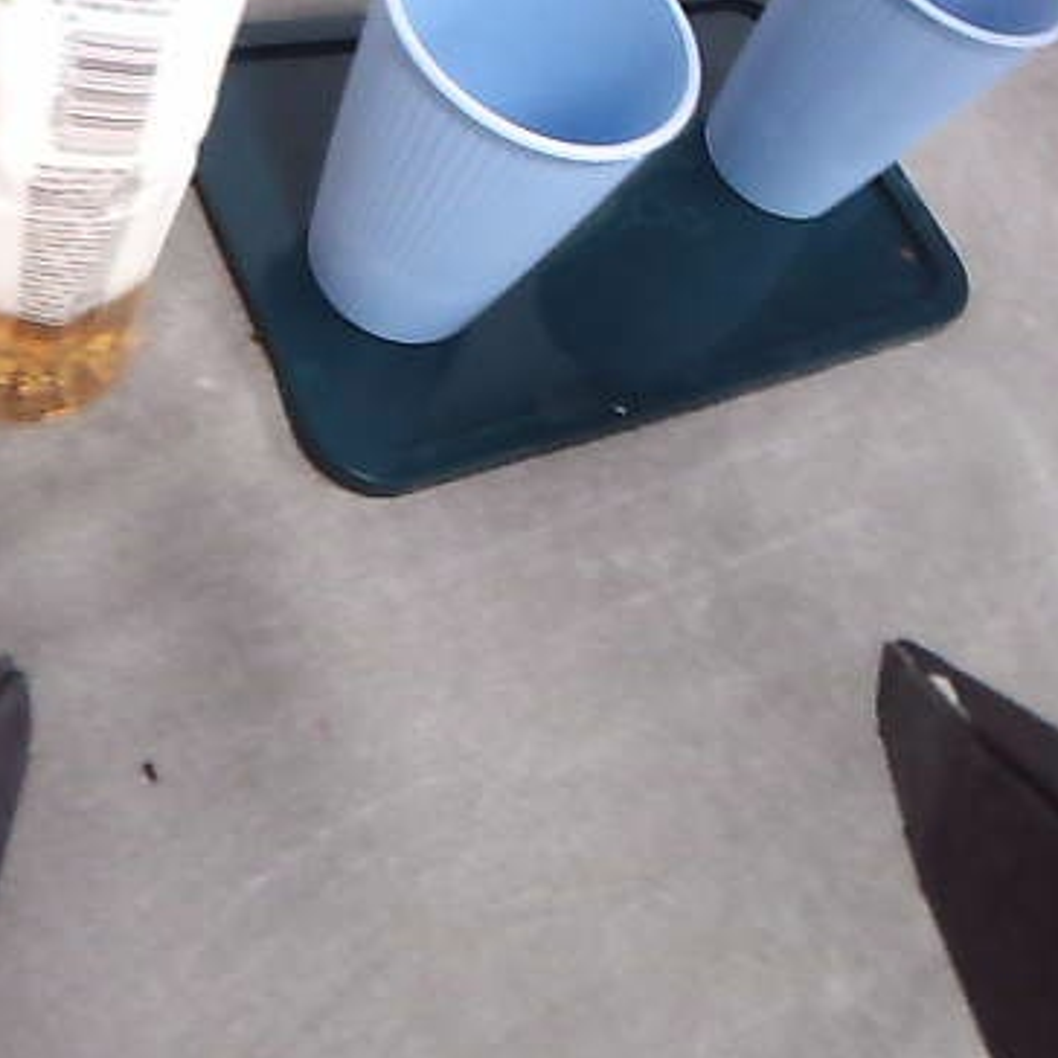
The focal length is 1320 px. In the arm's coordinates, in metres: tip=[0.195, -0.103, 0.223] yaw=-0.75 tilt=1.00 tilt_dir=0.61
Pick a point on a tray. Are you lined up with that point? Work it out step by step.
Tray: pixel (786, 295)
Going straight down, the gripper lands at: (167, 1034)
Offset right in the picture ≈ 0.179 m
Offset up in the picture ≈ 0.233 m
Picture right, in the arm's axes = (cos(yaw), sin(yaw)) = (cos(-0.75), sin(-0.75)) = (0.732, -0.682)
Picture up, in the arm's axes = (-sin(yaw), cos(yaw)) = (0.682, 0.732)
Move = offset right · picture right + offset up · picture up = 0.179 · (0.732, -0.682) + 0.233 · (0.682, 0.732) = (0.290, 0.048) m
Goal = tip + move = (0.195, -0.103) + (0.290, 0.048) = (0.485, -0.055) m
Distance to move = √(0.290² + 0.048²) = 0.294 m
Lined up (within 0.02 m)? 0.294 ≥ 0.02, so no
